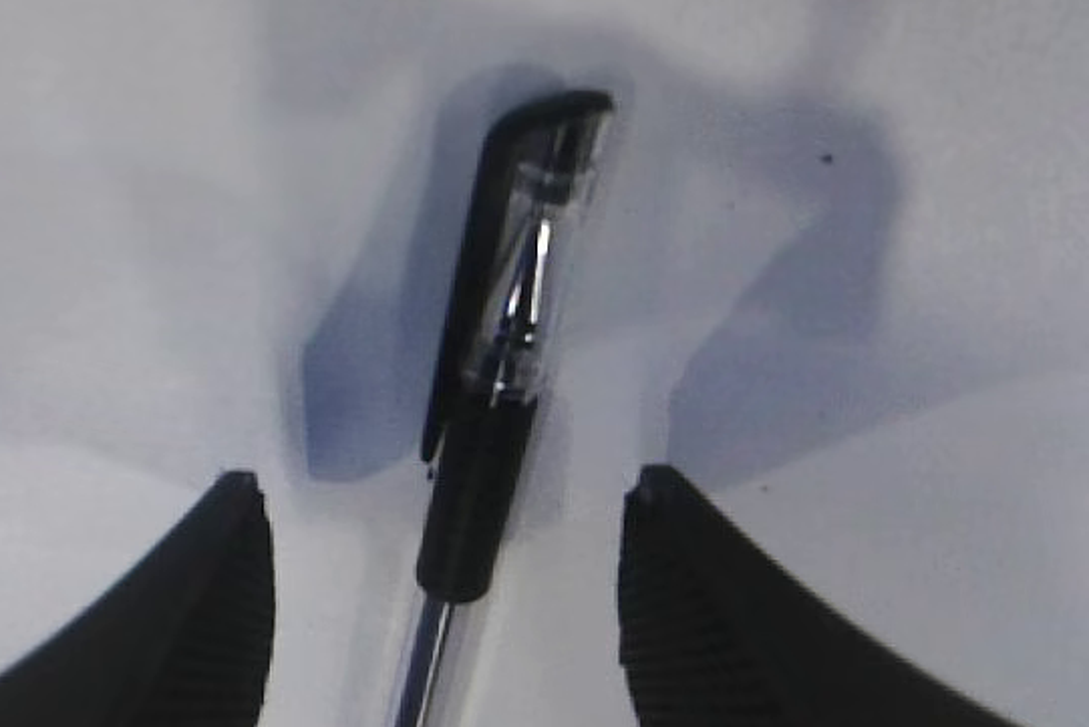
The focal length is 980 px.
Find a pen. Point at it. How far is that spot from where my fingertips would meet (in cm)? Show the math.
Where the fingertips would meet: at (439, 497), depth ~ 12.1 cm
Pen: at (540, 152), depth ~ 10.9 cm
Ahead = object depth - fingertip depth = 10.9 - 12.1 = -1.2 cm
Right of the fingertips ~ 1.1 cm
Down from the fingertips ~ -4.1 cm
Straight-line distance = sqrt(ahead**2 + right**2 + down**2) = sqrt((-1.2)**2 + 1.1**2 + (-4.1)**2) = 4.4 cm
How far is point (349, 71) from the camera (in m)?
0.113
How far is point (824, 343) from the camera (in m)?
0.122
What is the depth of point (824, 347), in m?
0.123
